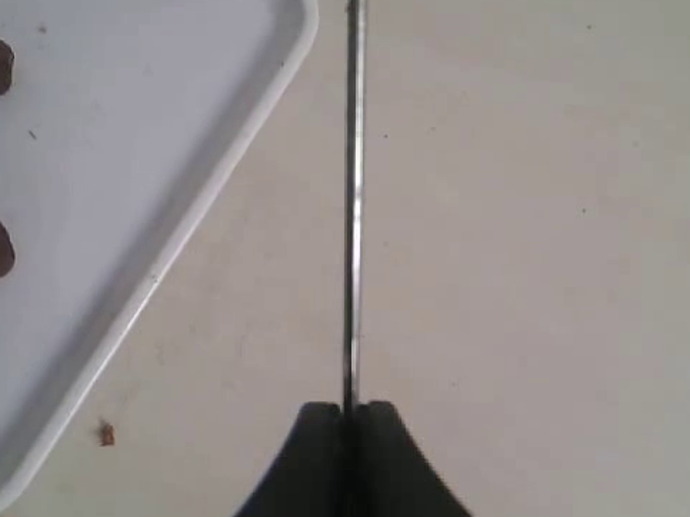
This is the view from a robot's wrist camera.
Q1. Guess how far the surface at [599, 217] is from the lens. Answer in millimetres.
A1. 302 mm

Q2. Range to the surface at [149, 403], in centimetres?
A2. 27.3 cm

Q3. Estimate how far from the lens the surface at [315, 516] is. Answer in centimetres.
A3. 8.1 cm

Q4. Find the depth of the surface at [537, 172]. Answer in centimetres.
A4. 30.4 cm

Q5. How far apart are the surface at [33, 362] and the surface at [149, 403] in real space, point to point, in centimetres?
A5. 4.7 cm

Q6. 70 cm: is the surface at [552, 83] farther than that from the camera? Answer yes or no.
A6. no

